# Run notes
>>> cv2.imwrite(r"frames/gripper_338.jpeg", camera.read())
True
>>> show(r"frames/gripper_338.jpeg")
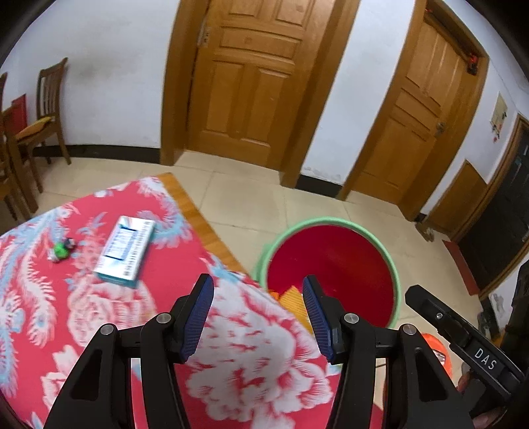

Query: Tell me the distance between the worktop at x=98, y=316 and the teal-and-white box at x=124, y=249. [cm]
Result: 8 centimeters
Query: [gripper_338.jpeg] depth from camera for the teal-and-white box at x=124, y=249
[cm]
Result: 19 centimeters
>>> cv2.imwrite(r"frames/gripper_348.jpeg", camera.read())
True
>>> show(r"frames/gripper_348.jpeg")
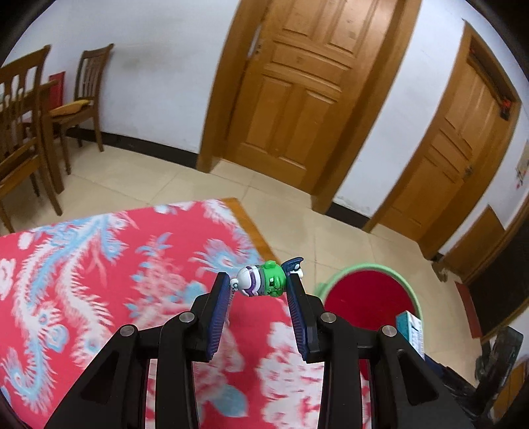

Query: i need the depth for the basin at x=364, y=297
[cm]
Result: 42 centimeters
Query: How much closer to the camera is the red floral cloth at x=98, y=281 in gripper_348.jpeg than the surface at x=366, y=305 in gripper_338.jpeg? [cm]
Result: 16 centimeters
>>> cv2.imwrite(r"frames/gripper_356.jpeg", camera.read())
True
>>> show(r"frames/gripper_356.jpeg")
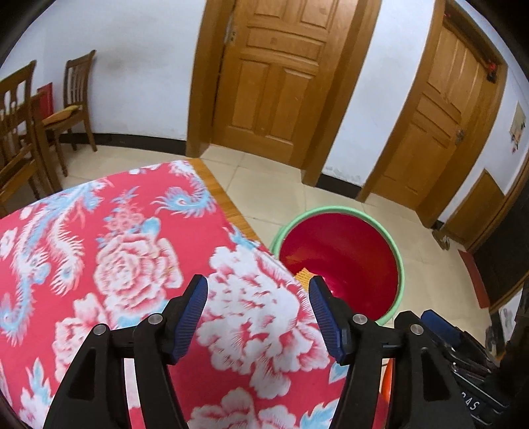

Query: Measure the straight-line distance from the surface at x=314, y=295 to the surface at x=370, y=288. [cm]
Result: 36 centimeters
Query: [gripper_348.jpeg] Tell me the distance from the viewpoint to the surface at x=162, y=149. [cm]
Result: 132 centimeters
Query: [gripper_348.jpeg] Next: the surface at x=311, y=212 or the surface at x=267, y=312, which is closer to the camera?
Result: the surface at x=267, y=312
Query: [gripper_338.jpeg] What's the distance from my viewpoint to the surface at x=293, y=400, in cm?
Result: 14 centimeters
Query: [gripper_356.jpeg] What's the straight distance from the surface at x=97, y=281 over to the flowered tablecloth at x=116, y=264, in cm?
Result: 3 centimeters
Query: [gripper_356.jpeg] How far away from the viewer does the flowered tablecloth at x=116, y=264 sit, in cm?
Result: 20 centimeters
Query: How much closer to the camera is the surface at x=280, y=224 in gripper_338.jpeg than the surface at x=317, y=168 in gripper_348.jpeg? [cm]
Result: 29 centimeters
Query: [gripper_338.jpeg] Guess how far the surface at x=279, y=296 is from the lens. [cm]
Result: 48 centimeters
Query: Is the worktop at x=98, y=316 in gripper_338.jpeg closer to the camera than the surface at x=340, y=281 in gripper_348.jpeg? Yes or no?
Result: yes
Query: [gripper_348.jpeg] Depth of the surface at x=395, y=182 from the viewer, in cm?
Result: 117 centimeters
